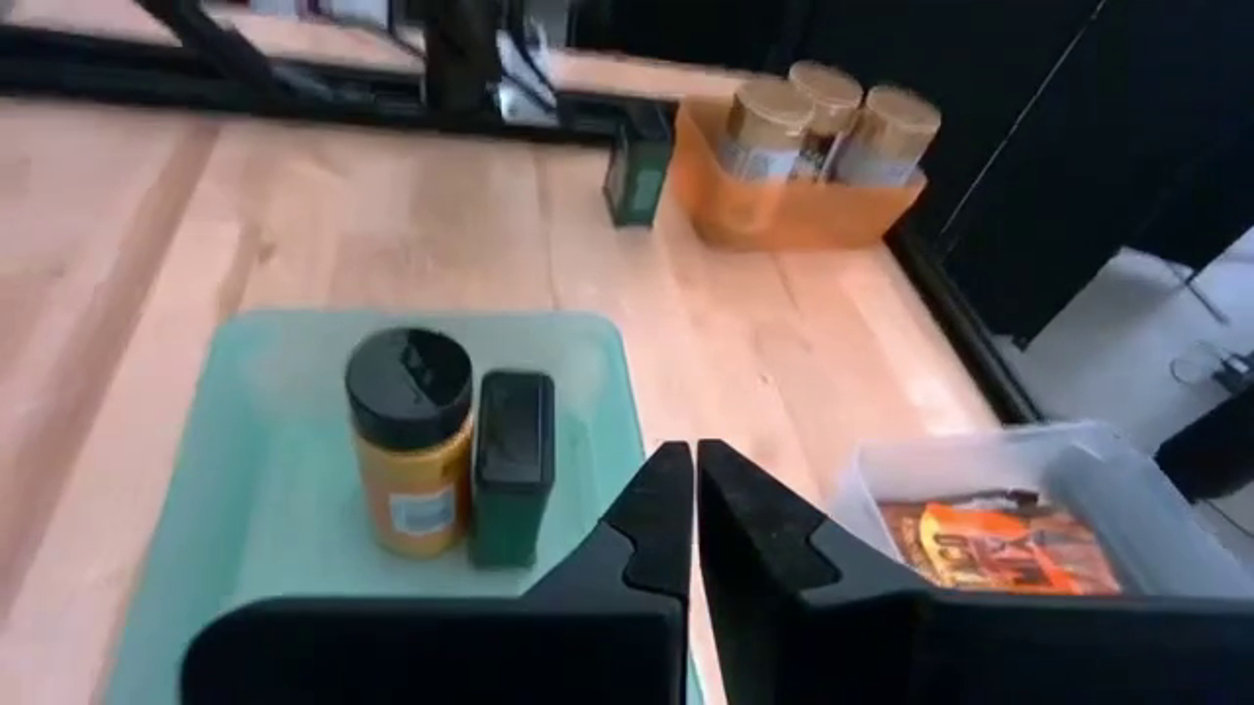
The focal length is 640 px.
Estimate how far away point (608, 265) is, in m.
0.461
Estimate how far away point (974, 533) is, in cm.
33.5
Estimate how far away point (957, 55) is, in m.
1.177
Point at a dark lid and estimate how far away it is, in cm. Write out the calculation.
Position in the image: (406, 378)
Edges: (347, 388), (471, 388)
Size in pixels = 471 − 347 = 124 px
Physical size ≈ 4.2 cm
Depth = focal length × physical size ÷ size in pixels = 640 × 4.2 ÷ 124 = 21.7 cm
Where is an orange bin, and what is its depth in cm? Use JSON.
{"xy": [772, 214], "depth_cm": 48.4}
